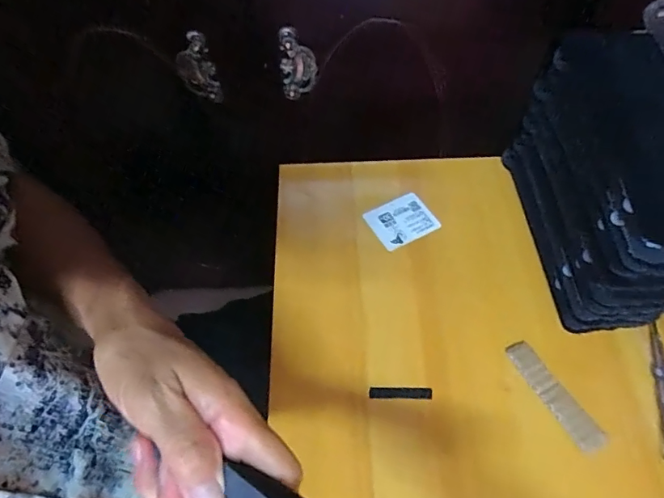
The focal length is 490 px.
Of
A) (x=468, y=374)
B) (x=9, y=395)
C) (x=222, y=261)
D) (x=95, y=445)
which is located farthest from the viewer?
(x=222, y=261)

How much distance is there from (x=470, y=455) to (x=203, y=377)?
217 millimetres

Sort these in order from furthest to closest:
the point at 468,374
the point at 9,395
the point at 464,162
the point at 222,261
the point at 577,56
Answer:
the point at 222,261, the point at 464,162, the point at 577,56, the point at 468,374, the point at 9,395

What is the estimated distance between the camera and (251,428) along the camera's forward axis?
21.8 cm

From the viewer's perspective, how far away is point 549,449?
0.345 metres

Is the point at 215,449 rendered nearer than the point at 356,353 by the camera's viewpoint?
Yes

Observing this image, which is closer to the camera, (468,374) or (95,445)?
(95,445)

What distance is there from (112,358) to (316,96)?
436mm

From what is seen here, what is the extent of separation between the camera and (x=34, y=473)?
10.26 inches

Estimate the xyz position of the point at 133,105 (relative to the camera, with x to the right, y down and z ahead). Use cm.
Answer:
(-22.2, -16.0, 54.2)

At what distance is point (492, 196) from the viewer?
1.545 feet

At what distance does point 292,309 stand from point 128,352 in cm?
19.3

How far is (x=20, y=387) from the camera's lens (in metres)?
0.247

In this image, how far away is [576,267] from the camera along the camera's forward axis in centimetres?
39.3

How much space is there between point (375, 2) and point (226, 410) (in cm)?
44.7

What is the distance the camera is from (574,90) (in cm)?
41.9

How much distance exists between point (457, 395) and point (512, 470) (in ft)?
0.198

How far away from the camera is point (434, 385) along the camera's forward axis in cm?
37.2

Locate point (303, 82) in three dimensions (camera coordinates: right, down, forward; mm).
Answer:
(-33, -196, 569)

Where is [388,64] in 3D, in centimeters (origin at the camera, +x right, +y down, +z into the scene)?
(6.5, -21.3, 55.9)

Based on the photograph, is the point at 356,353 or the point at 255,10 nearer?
the point at 356,353

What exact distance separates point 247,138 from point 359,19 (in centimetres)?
18.8

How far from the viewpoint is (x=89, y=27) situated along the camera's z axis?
49.4 cm
